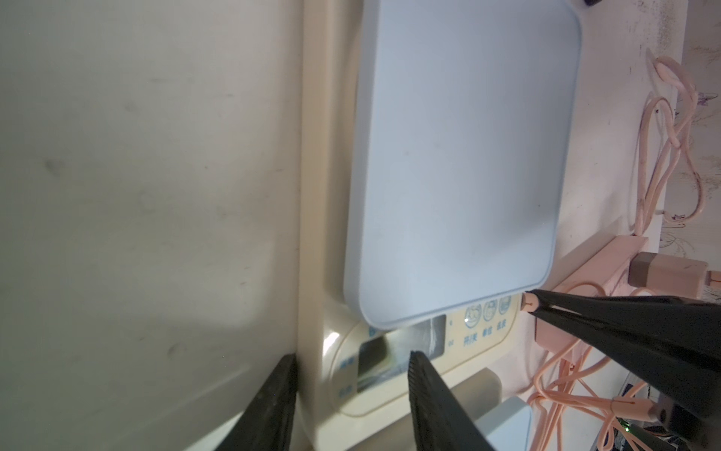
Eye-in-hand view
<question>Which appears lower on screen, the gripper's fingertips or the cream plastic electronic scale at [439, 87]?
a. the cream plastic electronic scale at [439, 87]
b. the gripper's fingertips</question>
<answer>b</answer>
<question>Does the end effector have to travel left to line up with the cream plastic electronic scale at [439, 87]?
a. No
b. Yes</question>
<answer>a</answer>
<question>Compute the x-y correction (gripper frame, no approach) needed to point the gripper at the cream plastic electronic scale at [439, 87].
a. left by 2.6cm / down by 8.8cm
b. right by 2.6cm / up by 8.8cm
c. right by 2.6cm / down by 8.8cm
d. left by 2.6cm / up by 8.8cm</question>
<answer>b</answer>
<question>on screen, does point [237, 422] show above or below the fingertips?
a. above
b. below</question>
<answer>b</answer>
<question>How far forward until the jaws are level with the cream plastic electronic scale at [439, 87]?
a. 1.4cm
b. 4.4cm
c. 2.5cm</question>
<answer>c</answer>
